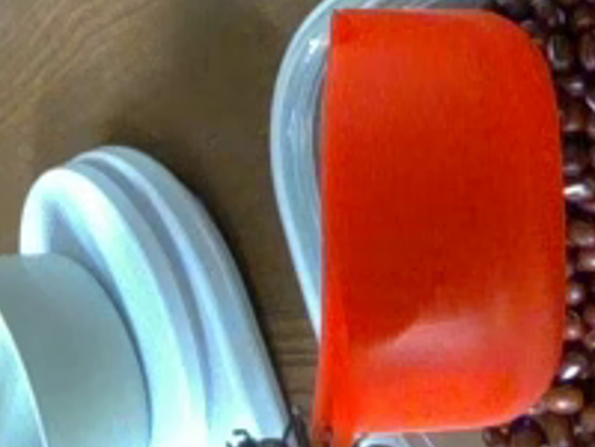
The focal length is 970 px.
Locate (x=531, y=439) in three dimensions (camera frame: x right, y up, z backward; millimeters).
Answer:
(47, -43, -196)

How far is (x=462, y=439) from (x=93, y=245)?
0.698ft

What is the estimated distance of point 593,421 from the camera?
0.618 feet

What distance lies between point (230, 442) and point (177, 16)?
161 mm

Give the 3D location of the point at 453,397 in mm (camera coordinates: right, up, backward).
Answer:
(18, -19, -109)

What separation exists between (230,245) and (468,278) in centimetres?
27.8

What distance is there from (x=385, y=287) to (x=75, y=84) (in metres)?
0.379

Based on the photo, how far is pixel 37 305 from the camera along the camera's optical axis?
358 millimetres

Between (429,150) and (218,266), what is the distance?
261 mm

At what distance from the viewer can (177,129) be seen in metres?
0.391

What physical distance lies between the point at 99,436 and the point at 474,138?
278 mm

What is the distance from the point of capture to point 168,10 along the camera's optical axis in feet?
1.231

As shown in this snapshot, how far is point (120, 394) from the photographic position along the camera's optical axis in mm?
363

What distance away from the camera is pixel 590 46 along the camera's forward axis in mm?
170

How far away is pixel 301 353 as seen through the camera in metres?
0.358

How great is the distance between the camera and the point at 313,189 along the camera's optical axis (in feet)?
0.673

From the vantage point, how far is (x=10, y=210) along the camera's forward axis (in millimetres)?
570

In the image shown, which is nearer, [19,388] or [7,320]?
[7,320]

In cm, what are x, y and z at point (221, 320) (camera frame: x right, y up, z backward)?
(-2.7, -3.5, -35.8)
